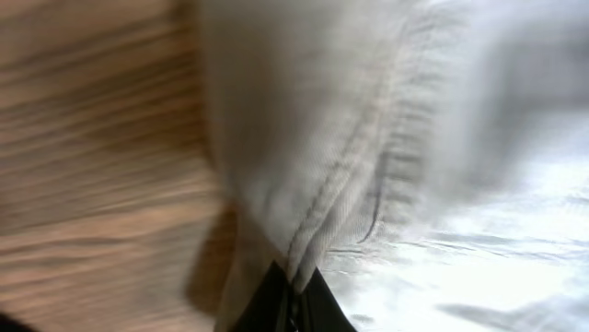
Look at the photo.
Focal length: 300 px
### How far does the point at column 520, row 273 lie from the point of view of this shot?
It's about 0.161 m away.

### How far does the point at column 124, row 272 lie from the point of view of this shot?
It's about 0.117 m away.

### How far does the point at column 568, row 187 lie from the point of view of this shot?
It's about 0.140 m away.

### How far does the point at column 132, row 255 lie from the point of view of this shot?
It's about 0.114 m away.

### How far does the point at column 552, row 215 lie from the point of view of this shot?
It's about 0.146 m away.

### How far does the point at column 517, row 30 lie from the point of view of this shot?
It's about 0.111 m away.

